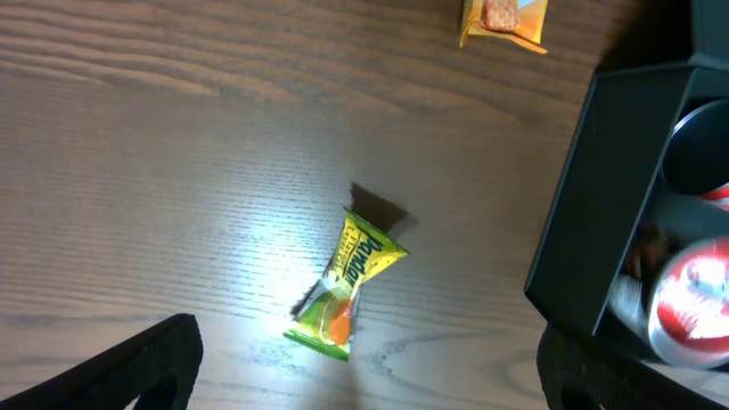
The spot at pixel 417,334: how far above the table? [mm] 0
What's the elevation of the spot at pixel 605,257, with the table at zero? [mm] 70
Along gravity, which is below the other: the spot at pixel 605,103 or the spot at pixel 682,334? spot at pixel 605,103
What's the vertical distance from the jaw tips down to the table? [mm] 194
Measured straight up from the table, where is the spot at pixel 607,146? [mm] 34
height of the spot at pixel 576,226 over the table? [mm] 32
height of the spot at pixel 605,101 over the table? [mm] 17
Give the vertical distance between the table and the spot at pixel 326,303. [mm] 22
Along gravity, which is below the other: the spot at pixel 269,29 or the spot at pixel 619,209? spot at pixel 269,29
